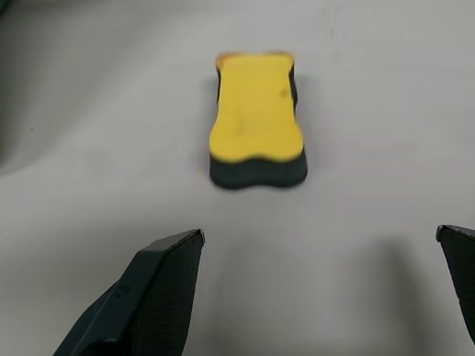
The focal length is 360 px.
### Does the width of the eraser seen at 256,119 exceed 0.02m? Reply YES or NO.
YES.

